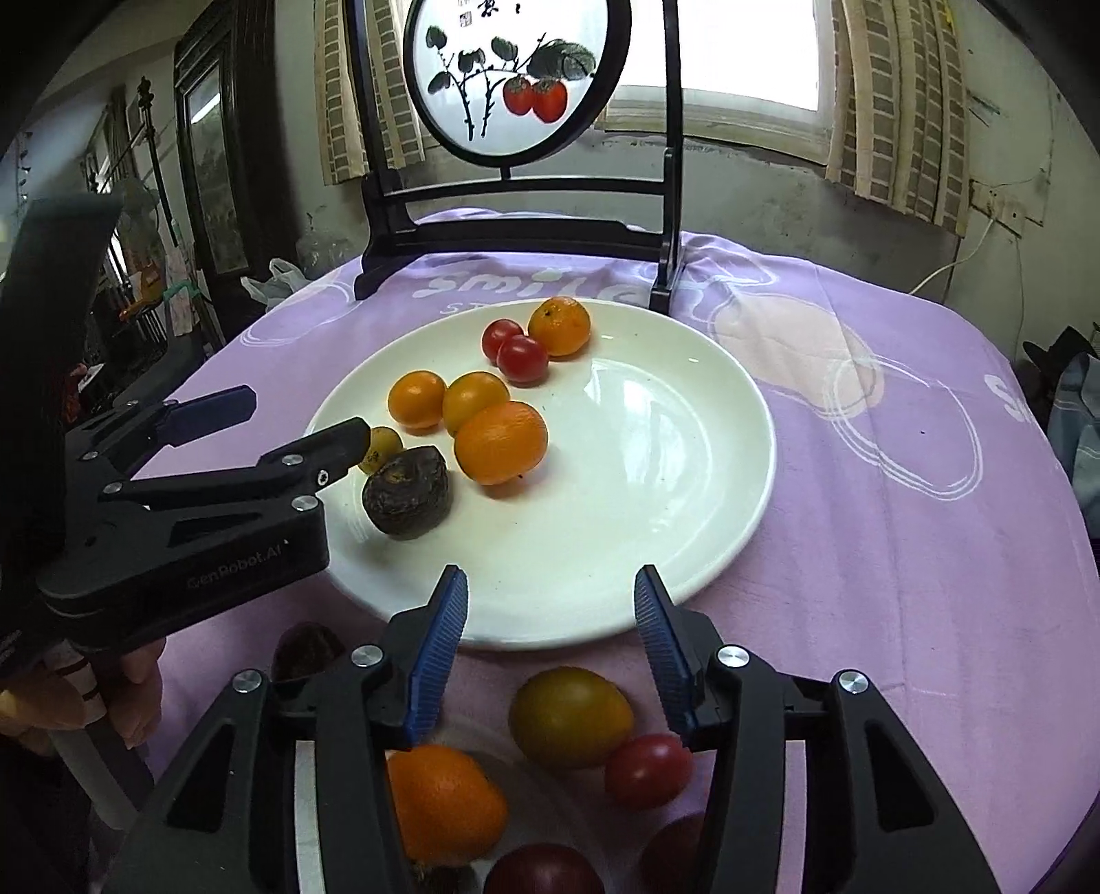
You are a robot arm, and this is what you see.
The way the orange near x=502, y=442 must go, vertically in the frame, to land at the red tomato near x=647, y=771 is down.
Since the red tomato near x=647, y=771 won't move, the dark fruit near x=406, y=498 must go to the right in the image to meet it.
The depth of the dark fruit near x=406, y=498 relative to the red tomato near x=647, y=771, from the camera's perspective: farther.
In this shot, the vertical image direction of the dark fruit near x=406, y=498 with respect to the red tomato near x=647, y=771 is up.
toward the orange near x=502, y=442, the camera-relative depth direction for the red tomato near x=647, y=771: farther
